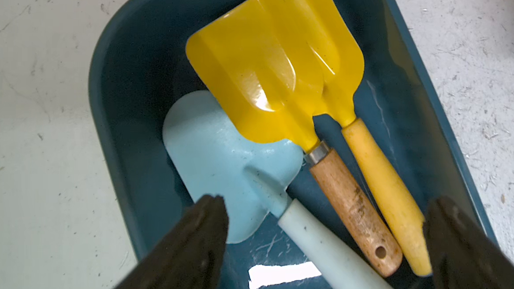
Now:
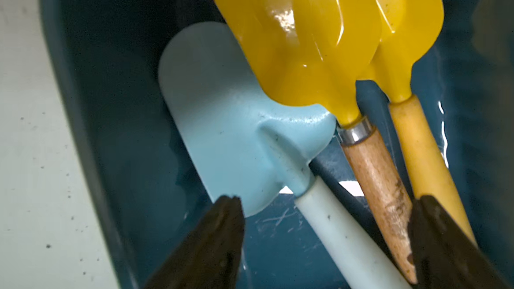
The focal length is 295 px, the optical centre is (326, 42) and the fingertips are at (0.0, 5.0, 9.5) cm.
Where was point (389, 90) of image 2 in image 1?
[338, 118]
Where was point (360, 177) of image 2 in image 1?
[325, 190]
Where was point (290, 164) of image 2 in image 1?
[270, 191]
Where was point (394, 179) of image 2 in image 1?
[352, 187]
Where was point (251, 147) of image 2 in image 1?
[239, 184]
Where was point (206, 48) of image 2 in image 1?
[195, 110]
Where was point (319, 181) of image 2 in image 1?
[294, 201]
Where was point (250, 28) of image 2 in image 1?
[226, 90]
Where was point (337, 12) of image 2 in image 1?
[290, 67]
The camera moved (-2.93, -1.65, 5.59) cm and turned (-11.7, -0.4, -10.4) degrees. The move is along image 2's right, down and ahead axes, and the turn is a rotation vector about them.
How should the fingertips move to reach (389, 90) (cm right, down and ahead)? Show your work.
In image 1: (338, 118)
Lens distortion: small
With the camera's turn undone = (338, 118) rotated by (11.7, 0.4, 10.4) degrees = (332, 58)
Disparity in x = 332 - 389 = -57 px
Pixels from centre = 332 - 326 = 6 px
Depth = (focal length * move right - pixels from centre * move ahead) / disparity = (295 * (-2.93) - 6 * 5.59) / (-57) = (-864.35 - 33.54) / (-57) = -897.89 / (-57) = 15.8 cm
Right of the camera ~ 3.4 cm
Down from the camera ~ 2.4 cm
Offset = (right, down, depth) - fingertips = (3.4, 2.4, 15.8) - (0.0, 5.0, 9.5) = (3.4, -2.6, 6.3) cm
Would the fingertips close on that exact spot? no
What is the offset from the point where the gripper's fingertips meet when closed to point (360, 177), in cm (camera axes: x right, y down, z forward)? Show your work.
In image 1: (325, 190)
Lens distortion: small
With the camera's turn undone = (325, 190) rotated by (11.7, 0.4, 10.4) degrees = (308, 119)
Disparity in y = 119 - 177 = -58 px
Pixels from centre = 119 - 42 = 77 px
Depth = (focal length * move down - pixels from centre * move ahead) / disparity = (295 * (-1.65) - 77 * 5.59) / (-58) = (-486.75 - 430.43) / (-58) = -917.18 / (-58) = 15.8 cm
Right of the camera ~ 1.8 cm
Down from the camera ~ 6.7 cm
Offset = (right, down, depth) - fingertips = (1.8, 6.7, 15.8) - (0.0, 5.0, 9.5) = (1.8, 1.7, 6.3) cm
Would the fingertips close on that exact spot? no
